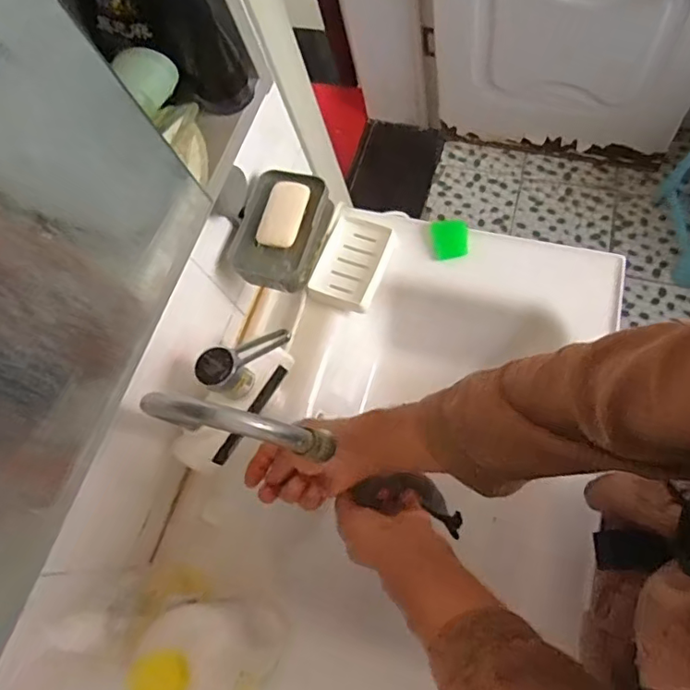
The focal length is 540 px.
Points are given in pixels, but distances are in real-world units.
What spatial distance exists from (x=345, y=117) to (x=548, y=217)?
79.8 centimetres

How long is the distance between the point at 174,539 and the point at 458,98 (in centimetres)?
138.9

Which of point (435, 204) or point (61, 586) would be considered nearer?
point (61, 586)

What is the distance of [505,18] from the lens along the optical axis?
4.016 ft

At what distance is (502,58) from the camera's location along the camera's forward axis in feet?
4.374

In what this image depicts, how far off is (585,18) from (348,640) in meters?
1.377

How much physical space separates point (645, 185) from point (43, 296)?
172.2 cm

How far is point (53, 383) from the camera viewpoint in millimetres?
281

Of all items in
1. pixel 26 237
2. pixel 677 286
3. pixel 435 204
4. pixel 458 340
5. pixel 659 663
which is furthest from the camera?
pixel 435 204

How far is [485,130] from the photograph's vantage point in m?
1.635

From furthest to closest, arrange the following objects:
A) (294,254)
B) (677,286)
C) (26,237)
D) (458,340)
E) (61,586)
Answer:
(677,286) → (458,340) → (294,254) → (61,586) → (26,237)

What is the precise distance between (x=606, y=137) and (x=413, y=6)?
26.92 inches

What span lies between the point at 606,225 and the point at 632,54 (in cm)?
50.0

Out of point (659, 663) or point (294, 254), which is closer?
point (659, 663)

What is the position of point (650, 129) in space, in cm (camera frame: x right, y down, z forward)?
(90.4, -63.5, 143.0)

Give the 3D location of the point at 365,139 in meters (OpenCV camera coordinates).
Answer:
(0.076, -0.738, 1.876)

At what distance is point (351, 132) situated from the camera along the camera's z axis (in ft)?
6.134

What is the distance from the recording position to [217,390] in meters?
0.587

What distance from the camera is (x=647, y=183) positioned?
1528mm

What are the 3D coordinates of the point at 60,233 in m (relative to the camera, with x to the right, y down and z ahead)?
(-0.126, -0.052, 0.261)

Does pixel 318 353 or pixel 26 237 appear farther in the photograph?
pixel 318 353

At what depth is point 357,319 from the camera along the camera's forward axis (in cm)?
76.2

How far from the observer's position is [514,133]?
1.597 m
